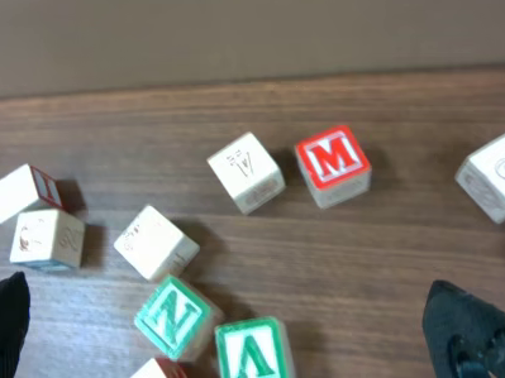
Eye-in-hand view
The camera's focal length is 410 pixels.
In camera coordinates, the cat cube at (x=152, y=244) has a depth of 0.221 metres.
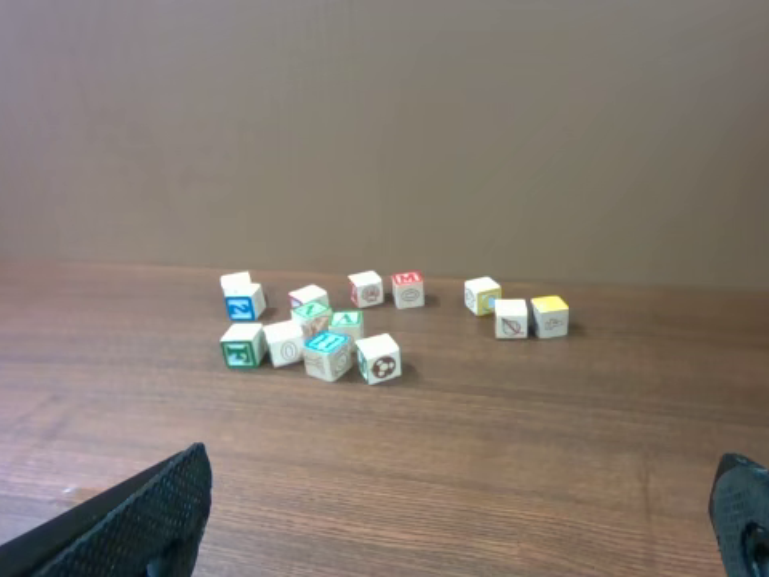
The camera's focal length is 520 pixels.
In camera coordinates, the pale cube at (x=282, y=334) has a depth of 0.468 metres.
